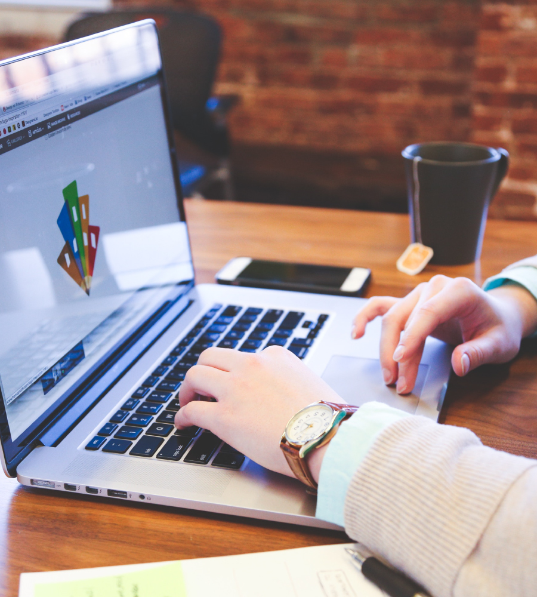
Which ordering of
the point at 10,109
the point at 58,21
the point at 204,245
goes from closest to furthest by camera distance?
the point at 10,109
the point at 204,245
the point at 58,21

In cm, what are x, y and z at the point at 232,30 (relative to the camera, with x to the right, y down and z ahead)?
(-16, -120, 273)

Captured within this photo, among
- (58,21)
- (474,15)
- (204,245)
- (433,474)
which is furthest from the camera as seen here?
(58,21)

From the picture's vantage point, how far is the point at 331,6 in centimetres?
255

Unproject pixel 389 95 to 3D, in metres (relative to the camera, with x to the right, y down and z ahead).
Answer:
(0.53, -0.88, 2.63)

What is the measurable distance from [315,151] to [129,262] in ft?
7.53

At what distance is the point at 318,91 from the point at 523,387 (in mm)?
2351

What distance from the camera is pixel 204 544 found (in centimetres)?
44

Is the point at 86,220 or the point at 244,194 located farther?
the point at 244,194

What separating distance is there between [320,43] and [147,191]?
218 cm

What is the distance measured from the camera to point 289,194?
2680 mm

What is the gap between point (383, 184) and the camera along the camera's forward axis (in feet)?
8.49

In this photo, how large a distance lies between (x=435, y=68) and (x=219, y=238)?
188 cm

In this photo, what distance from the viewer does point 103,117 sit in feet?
2.07

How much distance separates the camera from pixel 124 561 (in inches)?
17.0

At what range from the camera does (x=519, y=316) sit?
2.18 ft

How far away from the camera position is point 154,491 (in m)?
0.47

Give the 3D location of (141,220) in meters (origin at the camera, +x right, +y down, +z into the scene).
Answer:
(-0.15, -0.09, 0.71)

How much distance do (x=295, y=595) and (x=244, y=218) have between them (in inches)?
31.5

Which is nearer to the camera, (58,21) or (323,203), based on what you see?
(323,203)

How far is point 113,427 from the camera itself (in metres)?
0.54

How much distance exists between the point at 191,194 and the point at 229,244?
999 mm
